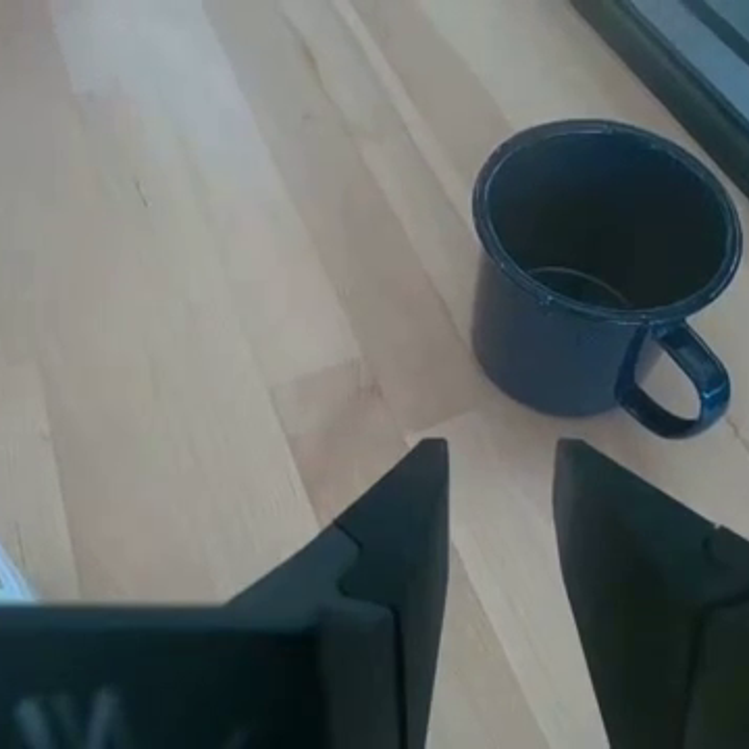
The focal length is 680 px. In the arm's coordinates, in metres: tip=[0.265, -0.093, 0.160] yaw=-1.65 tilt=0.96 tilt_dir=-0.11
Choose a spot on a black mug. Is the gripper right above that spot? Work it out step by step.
Black mug: at (608, 225)
Where the gripper would land: (444, 684)
Error right in the picture ≈ 0.073 m
Error up in the picture ≈ 0.188 m
Picture right, in the arm's axes = (cos(yaw), sin(yaw)) = (cos(-1.65), sin(-1.65)) = (-0.079, -0.997)
Picture up, in the arm's axes = (-sin(yaw), cos(yaw)) = (0.997, -0.079)
Move = error right × picture right + error up × picture up = 0.073 × (-0.079, -0.997) + 0.188 × (0.997, -0.079) = (0.182, -0.088) m
New position = tip + move = (0.265, -0.093) + (0.182, -0.088) = (0.447, -0.181) m
Length of the move = √(0.182² + (-0.088)²) = 0.202 m
Lined up (within 0.02 m)? 0.202 ≥ 0.02, so no
